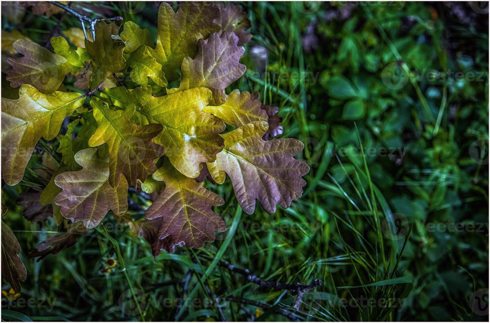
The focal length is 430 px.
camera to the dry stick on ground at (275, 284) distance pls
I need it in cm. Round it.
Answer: 42 centimeters
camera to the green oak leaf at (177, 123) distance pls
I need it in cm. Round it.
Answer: 32 centimeters
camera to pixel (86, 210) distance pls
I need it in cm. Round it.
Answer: 32 centimeters
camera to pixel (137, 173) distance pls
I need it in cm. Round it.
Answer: 30 centimeters
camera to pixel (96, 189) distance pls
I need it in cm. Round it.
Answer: 33 centimeters
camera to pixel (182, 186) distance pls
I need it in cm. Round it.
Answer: 33 centimeters
